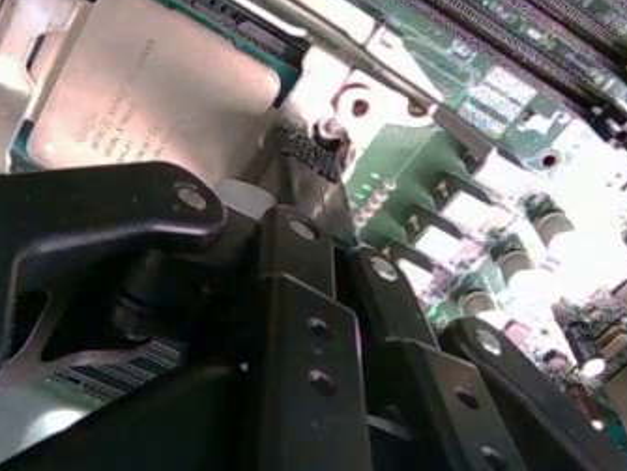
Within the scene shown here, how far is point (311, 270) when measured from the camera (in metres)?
0.113

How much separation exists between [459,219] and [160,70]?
0.071 m

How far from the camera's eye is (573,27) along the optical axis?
14.6 centimetres

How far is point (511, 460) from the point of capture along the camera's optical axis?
0.089 meters

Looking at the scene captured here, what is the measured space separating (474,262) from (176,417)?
11.3 centimetres

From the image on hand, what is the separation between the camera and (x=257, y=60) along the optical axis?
141 millimetres

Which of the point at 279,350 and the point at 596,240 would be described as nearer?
the point at 279,350

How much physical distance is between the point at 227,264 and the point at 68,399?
0.354 ft

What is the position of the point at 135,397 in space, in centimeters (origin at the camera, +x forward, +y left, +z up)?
(8.0, 2.0, -1.8)

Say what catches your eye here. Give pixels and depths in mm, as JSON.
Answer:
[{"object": "cpu", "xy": [152, 92], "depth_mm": 142}]

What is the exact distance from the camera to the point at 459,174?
16.4 centimetres

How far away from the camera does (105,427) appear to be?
0.073m

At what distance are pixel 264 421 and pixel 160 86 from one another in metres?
0.085

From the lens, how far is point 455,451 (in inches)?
3.38

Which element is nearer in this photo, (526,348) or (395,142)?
(395,142)

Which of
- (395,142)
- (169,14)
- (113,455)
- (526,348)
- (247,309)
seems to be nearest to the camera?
(113,455)

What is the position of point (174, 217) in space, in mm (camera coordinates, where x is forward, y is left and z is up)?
(106, 20, 3)

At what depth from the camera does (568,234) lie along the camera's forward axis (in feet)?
0.546
